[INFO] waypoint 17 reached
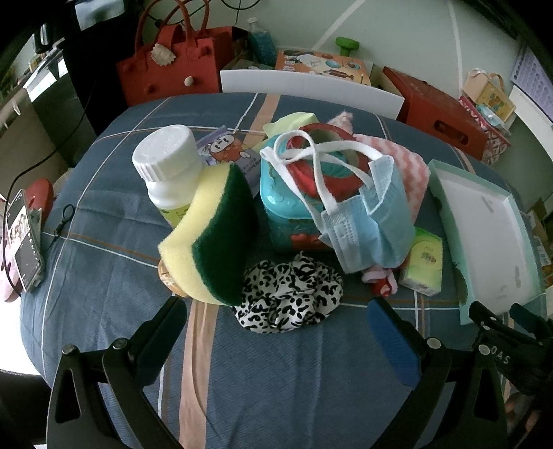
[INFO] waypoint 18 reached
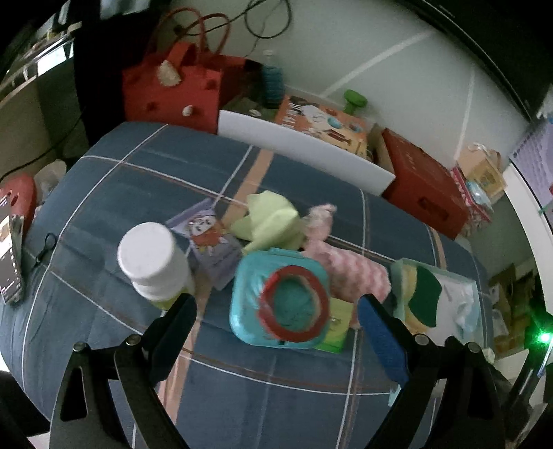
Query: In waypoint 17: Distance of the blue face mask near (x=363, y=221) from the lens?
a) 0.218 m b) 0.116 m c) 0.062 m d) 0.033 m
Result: b
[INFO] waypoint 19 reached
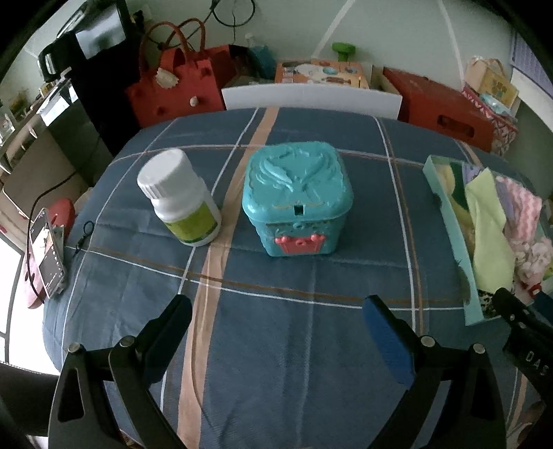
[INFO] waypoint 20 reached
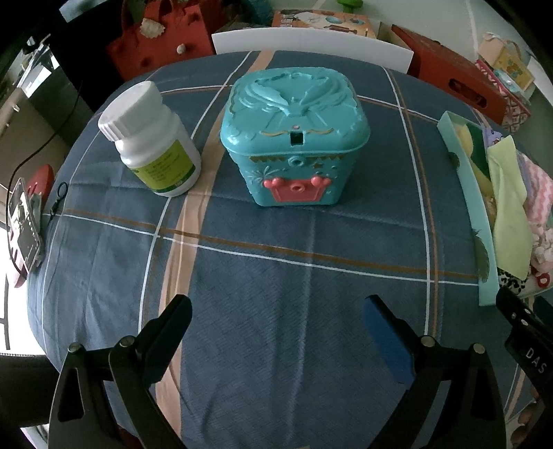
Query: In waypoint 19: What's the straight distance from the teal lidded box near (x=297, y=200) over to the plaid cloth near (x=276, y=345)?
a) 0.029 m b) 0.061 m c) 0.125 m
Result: c
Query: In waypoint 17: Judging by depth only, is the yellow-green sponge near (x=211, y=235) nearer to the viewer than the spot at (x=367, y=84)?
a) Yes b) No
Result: a
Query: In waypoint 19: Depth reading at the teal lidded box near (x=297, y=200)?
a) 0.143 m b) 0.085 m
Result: a
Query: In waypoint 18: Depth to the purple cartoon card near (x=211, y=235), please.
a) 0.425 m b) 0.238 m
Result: b
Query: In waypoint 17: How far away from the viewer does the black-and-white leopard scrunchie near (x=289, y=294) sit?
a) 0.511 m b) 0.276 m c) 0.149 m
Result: c
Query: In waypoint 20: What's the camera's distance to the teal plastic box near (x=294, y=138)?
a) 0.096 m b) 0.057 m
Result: a
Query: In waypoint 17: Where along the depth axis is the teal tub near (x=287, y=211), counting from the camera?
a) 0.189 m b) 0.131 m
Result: b
